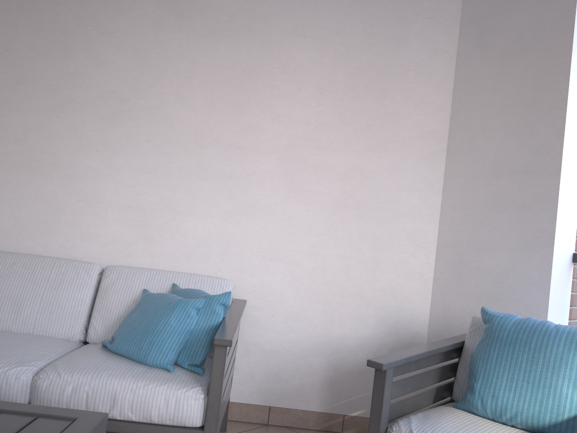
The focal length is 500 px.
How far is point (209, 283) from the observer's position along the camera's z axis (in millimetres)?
2496

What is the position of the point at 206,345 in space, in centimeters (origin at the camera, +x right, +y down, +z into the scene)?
(-34, 54, 210)

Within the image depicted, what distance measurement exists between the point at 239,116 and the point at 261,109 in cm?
13

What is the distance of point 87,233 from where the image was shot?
2697mm

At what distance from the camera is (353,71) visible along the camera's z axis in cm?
277

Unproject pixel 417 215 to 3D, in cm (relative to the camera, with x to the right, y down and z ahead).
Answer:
(71, -1, 274)

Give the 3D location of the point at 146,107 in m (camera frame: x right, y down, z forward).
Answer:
(-0.78, -0.60, 2.74)

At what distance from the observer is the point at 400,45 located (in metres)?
2.79

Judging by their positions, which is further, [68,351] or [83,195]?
[83,195]

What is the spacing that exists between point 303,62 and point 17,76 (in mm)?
1567

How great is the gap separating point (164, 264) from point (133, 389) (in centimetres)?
92

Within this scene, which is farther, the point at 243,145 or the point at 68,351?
the point at 243,145

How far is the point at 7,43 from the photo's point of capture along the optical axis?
8.98 feet

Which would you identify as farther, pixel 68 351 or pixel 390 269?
pixel 390 269

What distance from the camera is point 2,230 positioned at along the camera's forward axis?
106 inches

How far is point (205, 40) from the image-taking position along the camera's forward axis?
276 centimetres

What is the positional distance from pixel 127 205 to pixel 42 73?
0.87 metres

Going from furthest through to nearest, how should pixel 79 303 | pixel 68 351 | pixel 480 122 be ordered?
pixel 480 122 > pixel 79 303 > pixel 68 351

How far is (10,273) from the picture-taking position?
244 cm

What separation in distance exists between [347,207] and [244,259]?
631 millimetres

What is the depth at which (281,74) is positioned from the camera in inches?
109

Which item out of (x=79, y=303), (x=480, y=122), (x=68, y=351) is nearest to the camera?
(x=68, y=351)

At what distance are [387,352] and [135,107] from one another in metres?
1.91
